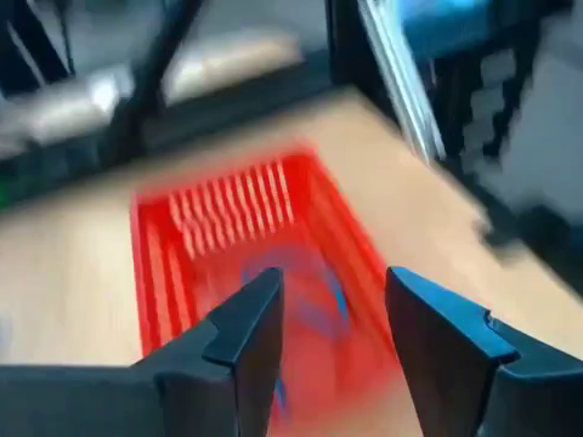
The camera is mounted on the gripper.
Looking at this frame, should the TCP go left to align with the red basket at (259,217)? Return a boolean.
true
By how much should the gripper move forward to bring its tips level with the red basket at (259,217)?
approximately 0.152 m
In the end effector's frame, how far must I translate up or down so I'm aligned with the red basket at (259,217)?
down by 0.032 m
